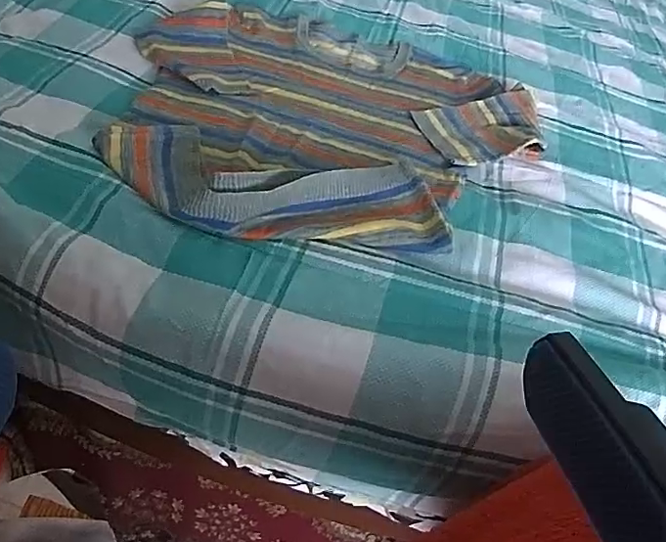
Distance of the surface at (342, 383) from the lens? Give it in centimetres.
Approximately 44.1 cm
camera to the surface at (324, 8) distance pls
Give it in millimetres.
Approximately 883 mm
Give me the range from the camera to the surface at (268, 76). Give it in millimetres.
Approximately 718 mm
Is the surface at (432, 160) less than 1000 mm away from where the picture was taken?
Yes
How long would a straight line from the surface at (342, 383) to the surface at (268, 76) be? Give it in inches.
Approximately 17.1 in
